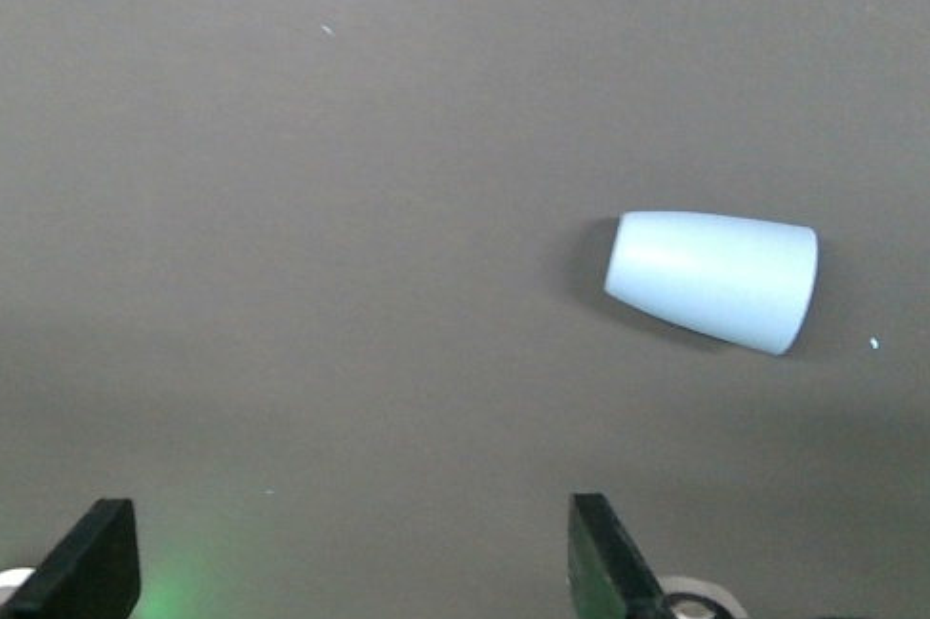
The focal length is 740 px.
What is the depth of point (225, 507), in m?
0.587
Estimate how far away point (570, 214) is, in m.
0.492
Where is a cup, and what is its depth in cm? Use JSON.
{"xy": [728, 277], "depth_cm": 41.8}
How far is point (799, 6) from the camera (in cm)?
44.2
